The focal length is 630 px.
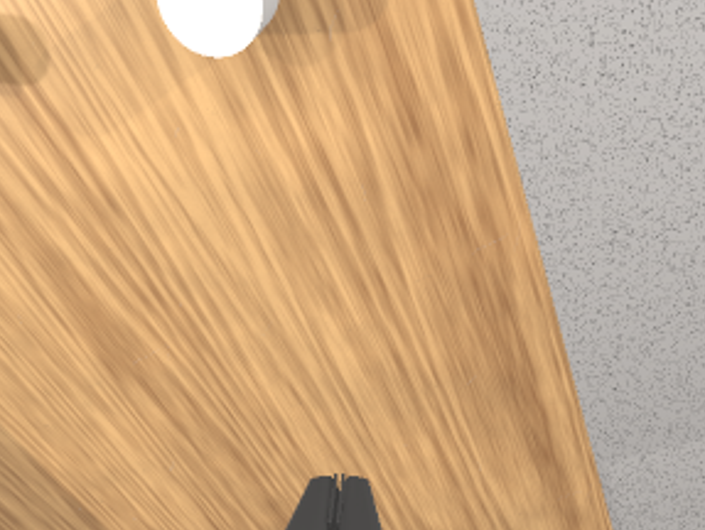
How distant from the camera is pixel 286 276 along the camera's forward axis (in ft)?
1.307

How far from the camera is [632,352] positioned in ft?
4.085

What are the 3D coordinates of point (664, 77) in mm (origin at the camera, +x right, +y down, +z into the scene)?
(488, -289, 994)

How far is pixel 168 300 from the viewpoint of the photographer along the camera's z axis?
1.350 feet

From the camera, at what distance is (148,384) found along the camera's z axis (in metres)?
0.446

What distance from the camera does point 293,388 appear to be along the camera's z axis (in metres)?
0.442

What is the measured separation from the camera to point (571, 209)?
1.106m

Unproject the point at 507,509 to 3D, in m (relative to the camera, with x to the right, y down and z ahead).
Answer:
(0.129, 0.203, 0.495)

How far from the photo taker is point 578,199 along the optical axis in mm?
1097

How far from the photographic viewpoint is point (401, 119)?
0.348 meters

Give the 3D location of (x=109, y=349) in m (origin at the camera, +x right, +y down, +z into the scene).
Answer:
(-0.165, 0.059, 0.433)

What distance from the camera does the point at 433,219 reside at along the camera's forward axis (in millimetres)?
375
